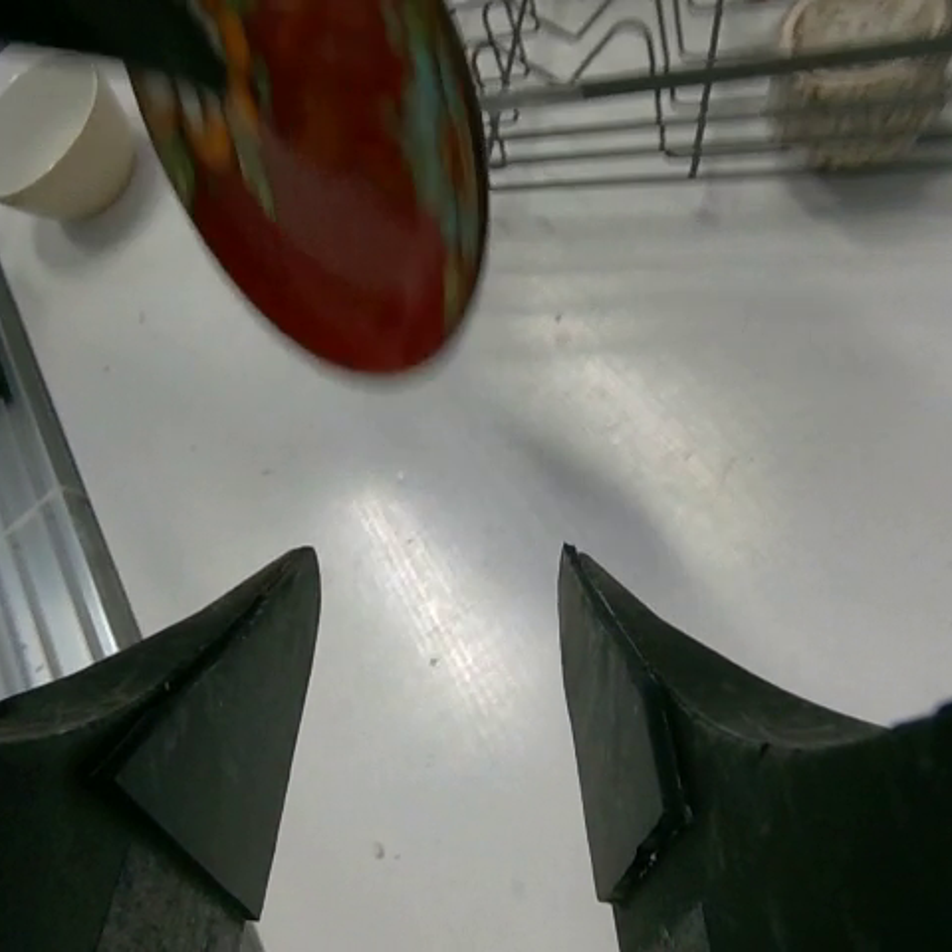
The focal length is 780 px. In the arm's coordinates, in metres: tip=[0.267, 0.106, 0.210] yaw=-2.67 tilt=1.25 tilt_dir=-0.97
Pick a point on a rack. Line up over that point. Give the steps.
Rack: at (599, 90)
Where the gripper would land: (634, 673)
Offset right in the picture ≈ 0.007 m (measured in the arm's xy plane; from this camera angle, the point appears left of the landing spot)
Offset up in the picture ≈ 0.305 m
Picture right, in the arm's axes = (cos(yaw), sin(yaw)) = (cos(-2.67), sin(-2.67)) = (-0.891, -0.454)
Picture up, in the arm's axes = (-sin(yaw), cos(yaw)) = (0.454, -0.891)
Move = offset right × picture right + offset up × picture up = 0.007 × (-0.891, -0.454) + 0.305 × (0.454, -0.891) = (0.132, -0.275) m
New position = tip + move = (0.267, 0.106) + (0.132, -0.275) = (0.399, -0.169) m
Length of the move = √(0.132² + (-0.275)²) = 0.305 m
Lined up before the move (within 0.02 m)? 0.305 ≥ 0.02, so no
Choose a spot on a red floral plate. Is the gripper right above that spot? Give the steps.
Red floral plate: at (332, 179)
Where the gripper would land: (634, 673)
Offset right in the picture ≈ -0.044 m
Offset up in the picture ≈ 0.125 m
Picture right, in the arm's axes = (cos(yaw), sin(yaw)) = (cos(-2.67), sin(-2.67)) = (-0.891, -0.454)
Picture up, in the arm's axes = (-sin(yaw), cos(yaw)) = (0.454, -0.891)
Move = offset right × picture right + offset up × picture up = -0.044 × (-0.891, -0.454) + 0.125 × (0.454, -0.891) = (0.096, -0.091) m
New position = tip + move = (0.267, 0.106) + (0.096, -0.091) = (0.363, 0.015) m
Length of the move = √(0.096² + (-0.091)²) = 0.132 m
Lined up (within 0.02 m)? 0.132 ≥ 0.02, so no
